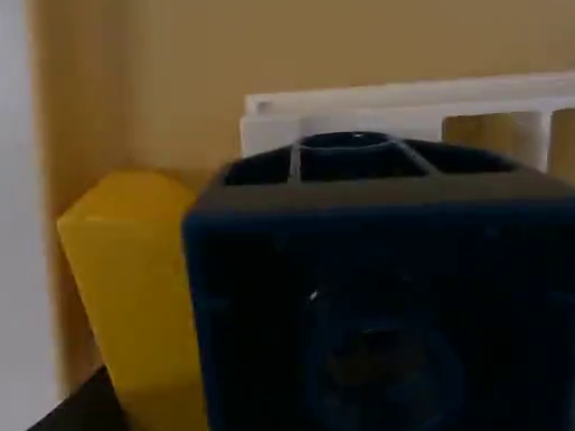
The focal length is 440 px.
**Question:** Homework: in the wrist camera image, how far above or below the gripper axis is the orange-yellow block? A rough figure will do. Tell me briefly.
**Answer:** Go 4 cm up.

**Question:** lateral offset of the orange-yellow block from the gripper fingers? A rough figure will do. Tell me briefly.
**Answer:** 2 cm left, more or less.

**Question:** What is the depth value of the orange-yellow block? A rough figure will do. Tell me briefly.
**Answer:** Estimated at 6 cm.

